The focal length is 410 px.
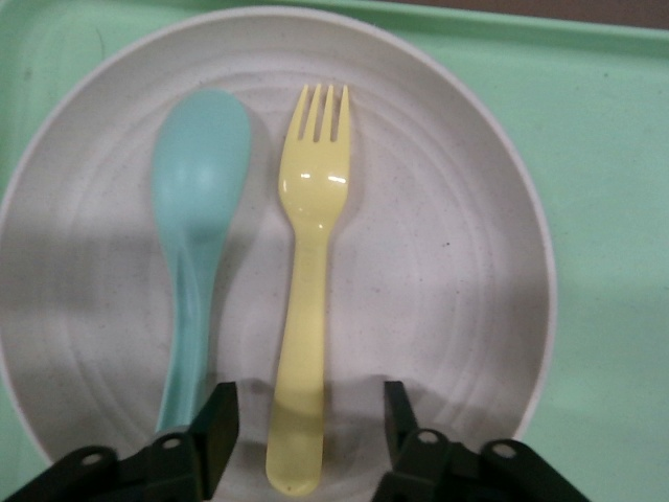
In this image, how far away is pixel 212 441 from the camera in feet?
0.410

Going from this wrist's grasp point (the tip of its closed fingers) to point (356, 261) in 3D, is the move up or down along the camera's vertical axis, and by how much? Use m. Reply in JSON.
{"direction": "up", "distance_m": 0.056}

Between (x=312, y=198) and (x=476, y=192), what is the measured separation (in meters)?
0.060

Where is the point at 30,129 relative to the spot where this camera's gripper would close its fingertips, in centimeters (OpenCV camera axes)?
(-11.6, -11.1, 0.2)

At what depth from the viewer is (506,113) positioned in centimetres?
15.6

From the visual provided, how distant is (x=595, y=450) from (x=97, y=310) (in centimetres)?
20.3

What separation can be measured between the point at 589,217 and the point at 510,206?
38mm

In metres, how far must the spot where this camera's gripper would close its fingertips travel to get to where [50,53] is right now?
0.177

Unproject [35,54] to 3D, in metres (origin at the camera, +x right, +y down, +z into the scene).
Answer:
(-0.123, -0.081, 0.164)

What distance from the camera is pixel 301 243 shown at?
153 mm

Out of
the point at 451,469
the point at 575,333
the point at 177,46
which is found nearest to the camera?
the point at 451,469

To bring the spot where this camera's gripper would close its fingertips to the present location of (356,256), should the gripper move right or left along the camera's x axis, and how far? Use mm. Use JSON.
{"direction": "right", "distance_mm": 18}

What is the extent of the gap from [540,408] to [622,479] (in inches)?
1.61

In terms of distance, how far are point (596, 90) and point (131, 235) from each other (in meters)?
0.188

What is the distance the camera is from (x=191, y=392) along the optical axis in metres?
0.155

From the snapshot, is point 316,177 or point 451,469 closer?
point 451,469

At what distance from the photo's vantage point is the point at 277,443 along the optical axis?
0.504 feet

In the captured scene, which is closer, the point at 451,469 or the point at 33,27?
the point at 451,469

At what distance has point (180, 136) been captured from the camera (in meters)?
0.143

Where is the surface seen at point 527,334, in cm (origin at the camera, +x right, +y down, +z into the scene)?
(6.7, 2.9, 14.1)

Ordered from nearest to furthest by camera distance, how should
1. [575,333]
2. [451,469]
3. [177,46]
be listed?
[451,469] → [177,46] → [575,333]

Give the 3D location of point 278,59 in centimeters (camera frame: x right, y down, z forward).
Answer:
(-2.1, -7.1, 14.7)

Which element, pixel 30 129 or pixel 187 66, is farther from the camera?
pixel 30 129

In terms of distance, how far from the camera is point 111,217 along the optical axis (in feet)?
0.511

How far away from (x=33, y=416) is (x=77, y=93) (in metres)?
0.114

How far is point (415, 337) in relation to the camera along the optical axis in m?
0.157

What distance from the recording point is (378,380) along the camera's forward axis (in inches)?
6.26
